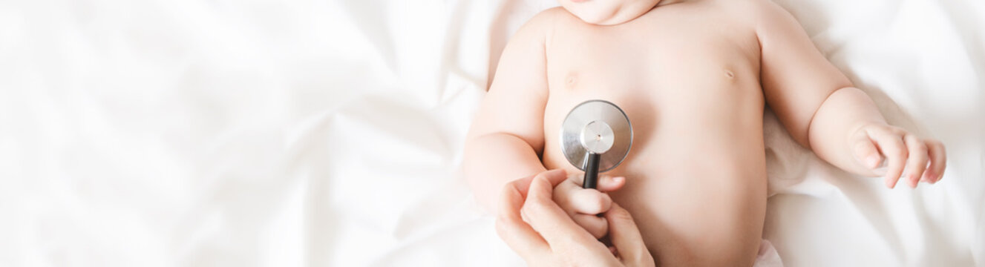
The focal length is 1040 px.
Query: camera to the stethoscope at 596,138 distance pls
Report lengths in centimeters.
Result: 63.5 centimeters
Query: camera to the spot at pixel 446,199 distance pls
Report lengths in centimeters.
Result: 74.2 centimeters
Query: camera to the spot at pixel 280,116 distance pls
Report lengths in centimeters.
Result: 76.3 centimeters
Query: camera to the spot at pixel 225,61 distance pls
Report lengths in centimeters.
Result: 78.8 centimeters
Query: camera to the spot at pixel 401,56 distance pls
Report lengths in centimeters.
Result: 79.7 centimeters
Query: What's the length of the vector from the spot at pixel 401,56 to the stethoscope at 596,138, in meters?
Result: 0.219 meters
